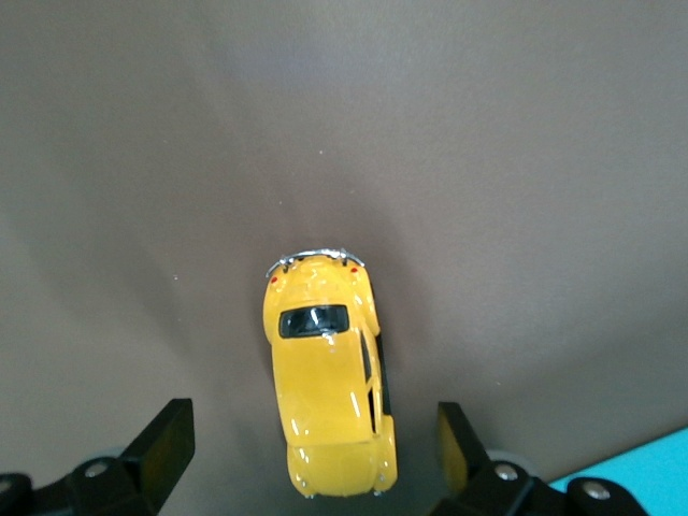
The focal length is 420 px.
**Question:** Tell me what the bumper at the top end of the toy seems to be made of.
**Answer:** Shiny chrome-look metal or plastic

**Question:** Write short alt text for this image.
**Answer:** Yellow toy car between gripper fingers

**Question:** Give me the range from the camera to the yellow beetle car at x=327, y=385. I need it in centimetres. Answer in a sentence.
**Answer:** It's 15.7 cm away.

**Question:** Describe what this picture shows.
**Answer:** A yellow toy Beetle-style car sits on a plain grey-brown surface between two black gripper fingers, with a turquoise area in the bottom right corner.

